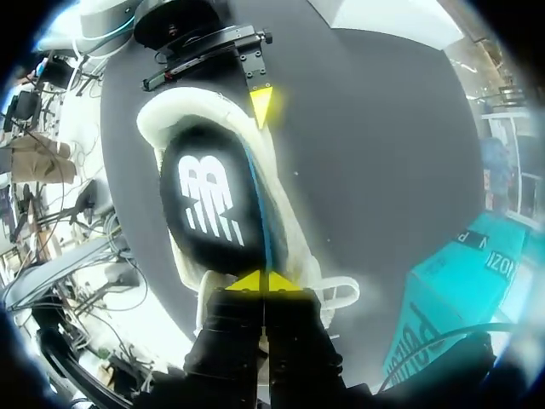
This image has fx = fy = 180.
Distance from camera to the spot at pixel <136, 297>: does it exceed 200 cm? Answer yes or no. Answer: No
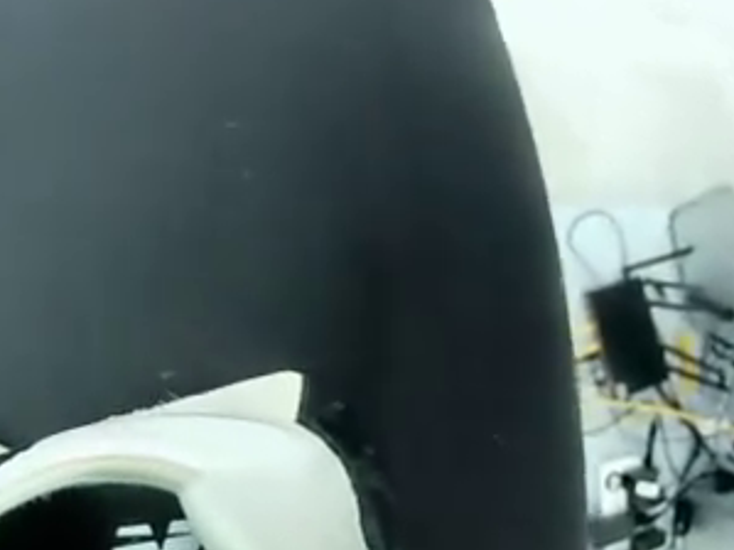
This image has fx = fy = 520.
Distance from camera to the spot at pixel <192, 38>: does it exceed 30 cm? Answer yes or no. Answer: No
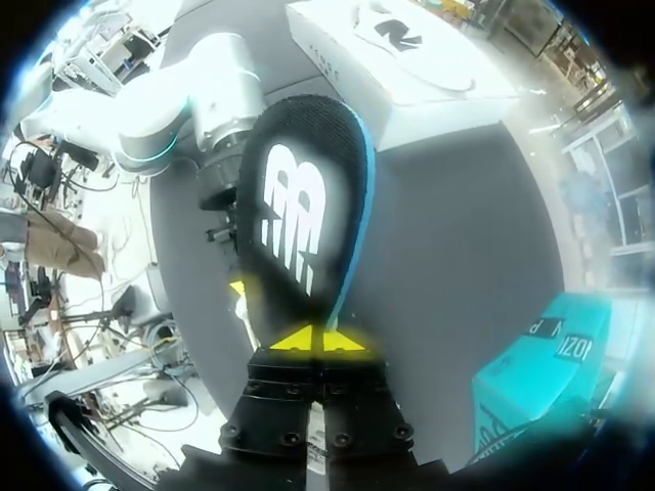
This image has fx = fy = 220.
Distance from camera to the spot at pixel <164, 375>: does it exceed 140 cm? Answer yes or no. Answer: No
